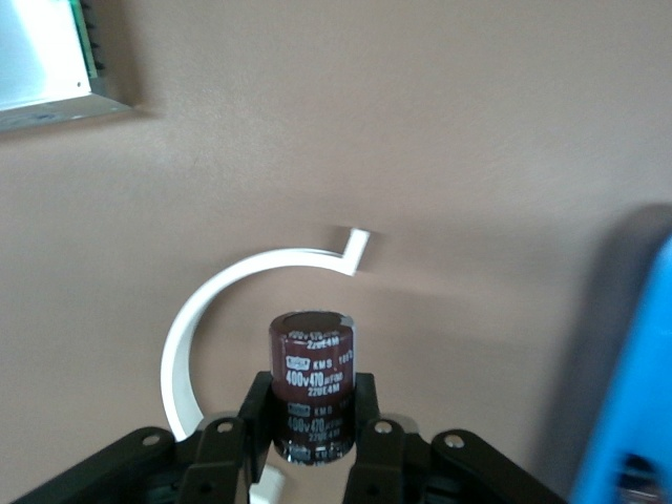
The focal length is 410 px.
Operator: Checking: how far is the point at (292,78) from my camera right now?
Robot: 228 millimeters
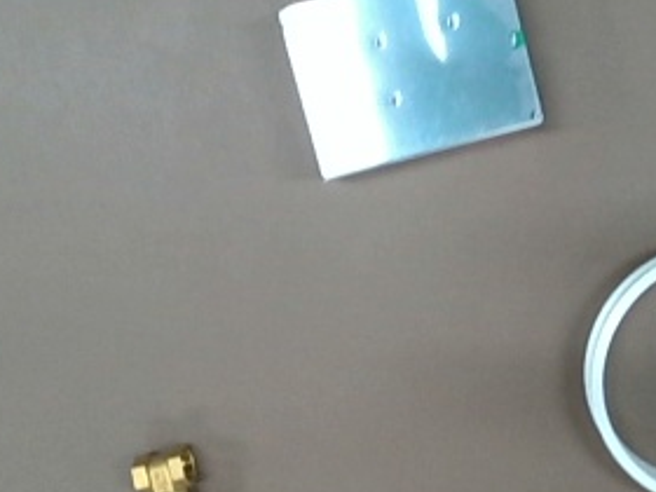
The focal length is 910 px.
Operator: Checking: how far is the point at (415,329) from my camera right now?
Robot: 568 millimeters
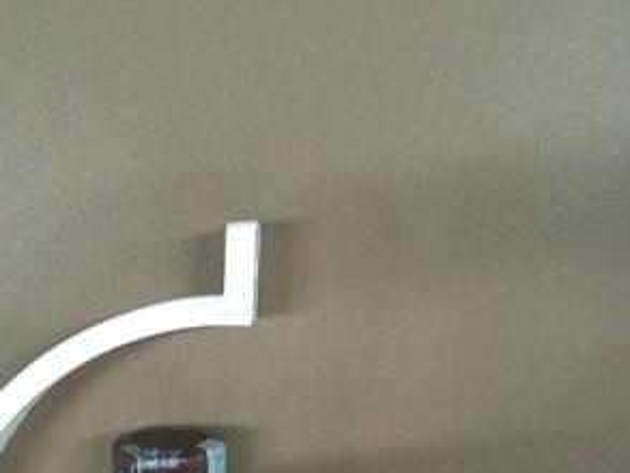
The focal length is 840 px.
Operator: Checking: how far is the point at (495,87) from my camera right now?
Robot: 227 millimeters
